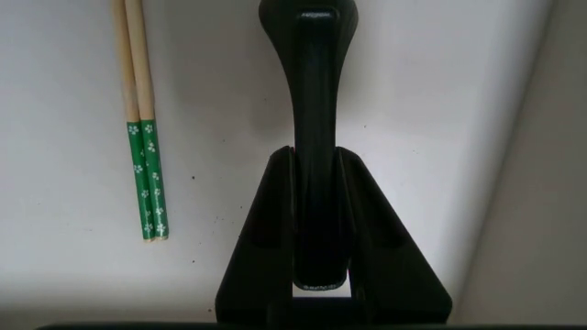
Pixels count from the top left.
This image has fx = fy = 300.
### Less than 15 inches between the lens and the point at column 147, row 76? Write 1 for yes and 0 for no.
1

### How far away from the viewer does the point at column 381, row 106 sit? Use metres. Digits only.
0.182

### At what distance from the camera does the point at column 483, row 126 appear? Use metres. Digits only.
0.190

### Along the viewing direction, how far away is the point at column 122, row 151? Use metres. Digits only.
0.186

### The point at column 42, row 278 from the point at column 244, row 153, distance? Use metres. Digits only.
0.173

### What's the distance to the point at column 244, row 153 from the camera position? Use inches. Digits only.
7.5

